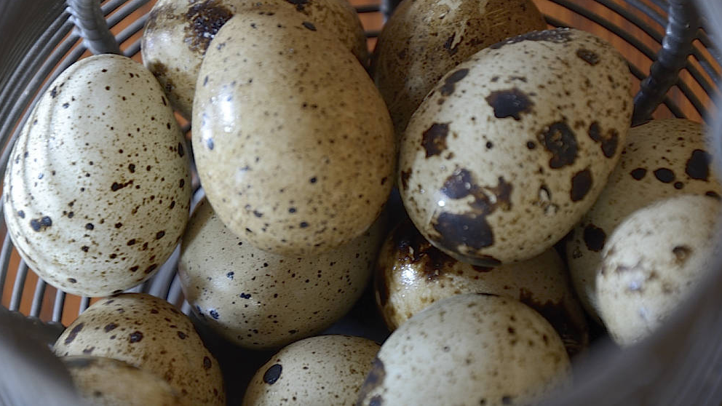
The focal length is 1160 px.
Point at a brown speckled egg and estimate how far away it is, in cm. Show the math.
Location: (97, 179)
Endpoints: (84, 294), (115, 54)
Span in pixels = √((115 − 84)² + (294 − 54)²) = 242 px
Real span ≈ 3.2 cm
Depth = focal length × real span ÷ span in pixels = 1160 × 3.2 ÷ 242 = 15.3 cm
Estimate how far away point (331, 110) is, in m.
0.140
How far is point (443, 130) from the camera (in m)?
0.145
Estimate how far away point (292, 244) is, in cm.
14.3
